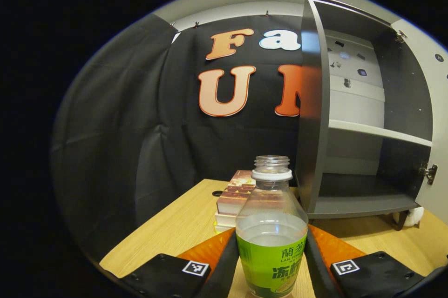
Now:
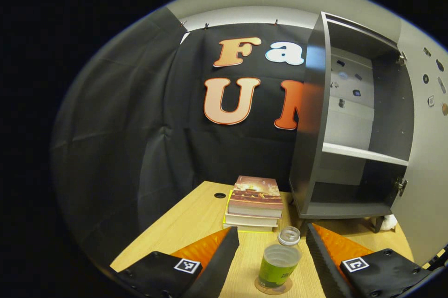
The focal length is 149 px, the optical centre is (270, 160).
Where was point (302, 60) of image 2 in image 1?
[298, 45]
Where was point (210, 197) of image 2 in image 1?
[207, 196]
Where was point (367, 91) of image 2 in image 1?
[373, 70]
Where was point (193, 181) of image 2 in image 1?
[194, 180]
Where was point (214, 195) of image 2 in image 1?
[212, 193]
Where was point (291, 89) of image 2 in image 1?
[289, 73]
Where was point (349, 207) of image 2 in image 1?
[368, 201]
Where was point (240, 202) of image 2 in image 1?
[232, 200]
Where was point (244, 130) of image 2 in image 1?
[243, 122]
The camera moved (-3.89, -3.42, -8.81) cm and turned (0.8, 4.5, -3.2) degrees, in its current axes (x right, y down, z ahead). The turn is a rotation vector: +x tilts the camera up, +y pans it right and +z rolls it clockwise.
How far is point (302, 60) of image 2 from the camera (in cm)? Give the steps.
Same point in image 1: (298, 45)
Lens distortion: too large to triangulate
Depth by eye ≈ 69.8 cm
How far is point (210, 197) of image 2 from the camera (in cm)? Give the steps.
Same point in image 1: (207, 196)
Lens distortion: too large to triangulate
Depth by eye ≈ 65.0 cm
